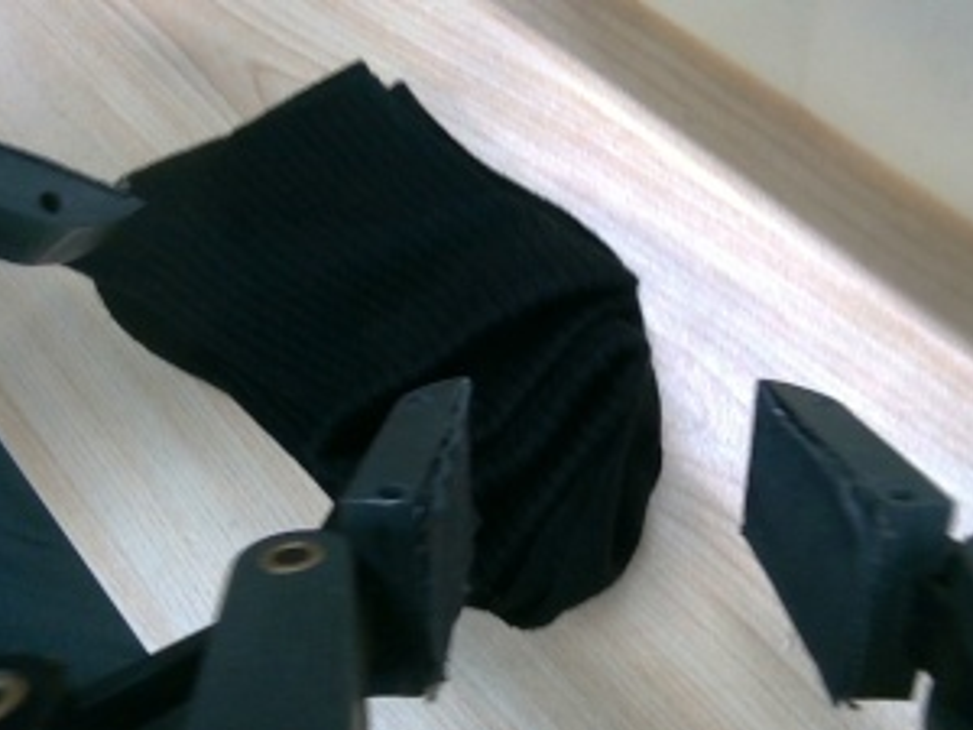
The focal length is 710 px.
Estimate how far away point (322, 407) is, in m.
0.15
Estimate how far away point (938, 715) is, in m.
0.07
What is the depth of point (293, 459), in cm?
17.7
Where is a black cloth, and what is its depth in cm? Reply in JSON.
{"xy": [335, 267], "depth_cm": 16.5}
